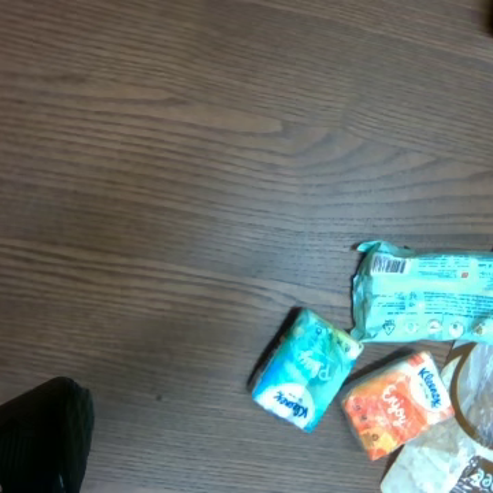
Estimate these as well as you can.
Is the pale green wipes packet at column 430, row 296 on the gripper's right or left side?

right

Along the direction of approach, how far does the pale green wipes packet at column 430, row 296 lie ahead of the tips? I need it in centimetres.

21.1 centimetres

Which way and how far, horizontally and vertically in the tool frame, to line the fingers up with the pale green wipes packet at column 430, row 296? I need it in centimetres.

9.9 centimetres right and 10.6 centimetres down

